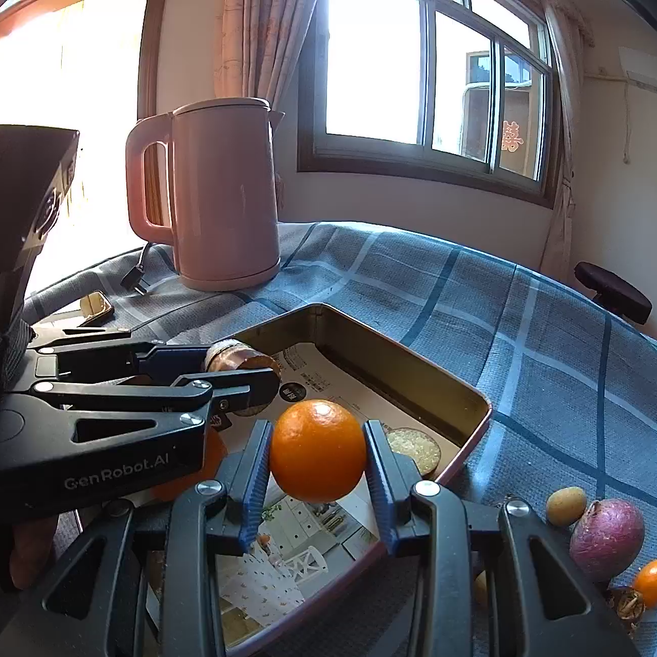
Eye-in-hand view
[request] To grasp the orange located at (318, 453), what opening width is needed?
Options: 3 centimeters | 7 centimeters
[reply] 3 centimeters
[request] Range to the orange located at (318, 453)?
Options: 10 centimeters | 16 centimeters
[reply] 10 centimeters
